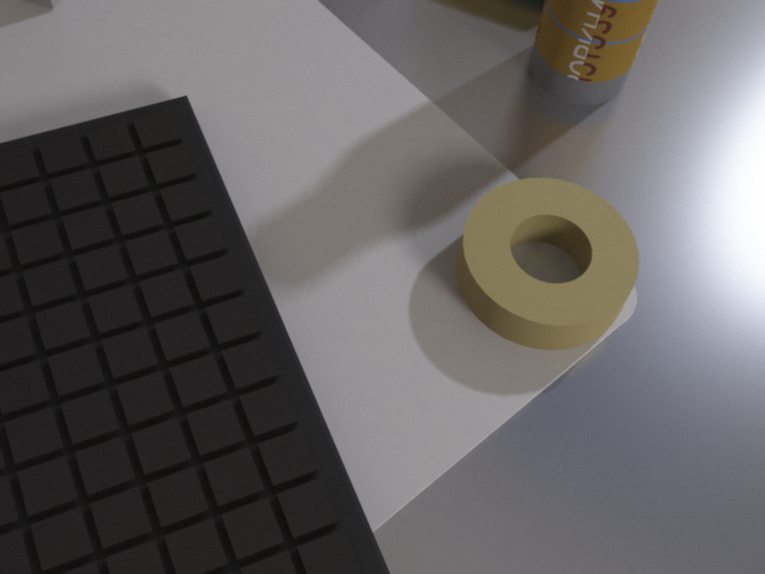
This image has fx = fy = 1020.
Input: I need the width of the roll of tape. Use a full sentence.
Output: The width across the roll of tape works out to 6.7 centimeters.
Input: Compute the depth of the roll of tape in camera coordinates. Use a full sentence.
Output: The camera's distance to the roll of tape comes out to 38.1 centimeters.
